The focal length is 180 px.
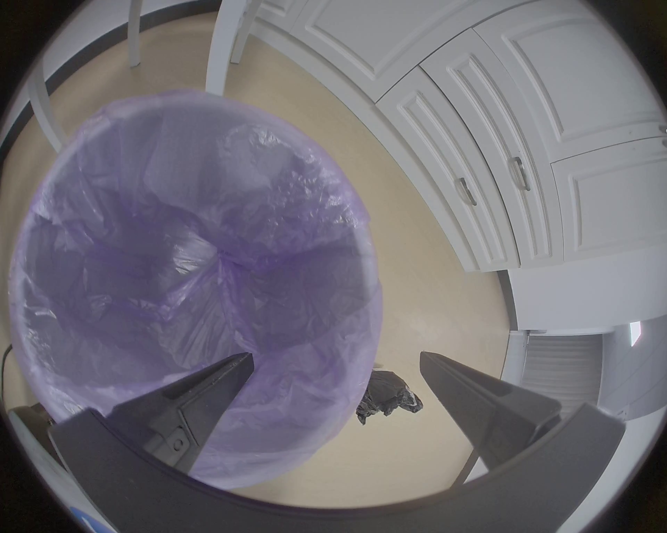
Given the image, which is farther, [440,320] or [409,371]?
[440,320]

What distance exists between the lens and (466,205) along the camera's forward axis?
1.695 feet

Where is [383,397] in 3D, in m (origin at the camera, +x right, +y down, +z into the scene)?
(0.079, 0.204, 0.239)

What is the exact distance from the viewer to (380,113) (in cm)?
45.0

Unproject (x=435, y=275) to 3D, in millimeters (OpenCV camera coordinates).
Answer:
(366, 30, 589)

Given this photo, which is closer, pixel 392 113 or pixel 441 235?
pixel 392 113

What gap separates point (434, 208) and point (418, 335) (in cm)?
46.4

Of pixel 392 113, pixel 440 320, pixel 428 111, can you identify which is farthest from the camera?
pixel 440 320

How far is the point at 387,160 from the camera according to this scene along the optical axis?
0.54 m

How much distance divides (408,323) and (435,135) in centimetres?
55.7

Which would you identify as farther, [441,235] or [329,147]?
[441,235]

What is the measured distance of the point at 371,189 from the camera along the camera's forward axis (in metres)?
0.47

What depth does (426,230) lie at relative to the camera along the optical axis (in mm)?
592

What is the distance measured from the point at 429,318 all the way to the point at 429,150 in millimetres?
539

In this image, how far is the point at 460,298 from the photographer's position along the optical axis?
693mm

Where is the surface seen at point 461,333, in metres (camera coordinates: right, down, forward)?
(0.573, 0.299, 0.674)

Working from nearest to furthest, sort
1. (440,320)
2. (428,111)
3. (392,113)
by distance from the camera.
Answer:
(428,111)
(392,113)
(440,320)

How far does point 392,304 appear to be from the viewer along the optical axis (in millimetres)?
457

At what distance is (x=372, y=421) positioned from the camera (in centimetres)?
38.6

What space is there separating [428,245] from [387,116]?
0.45 m

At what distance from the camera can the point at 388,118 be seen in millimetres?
444

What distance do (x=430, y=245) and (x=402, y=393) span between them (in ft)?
1.68

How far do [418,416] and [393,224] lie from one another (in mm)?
667
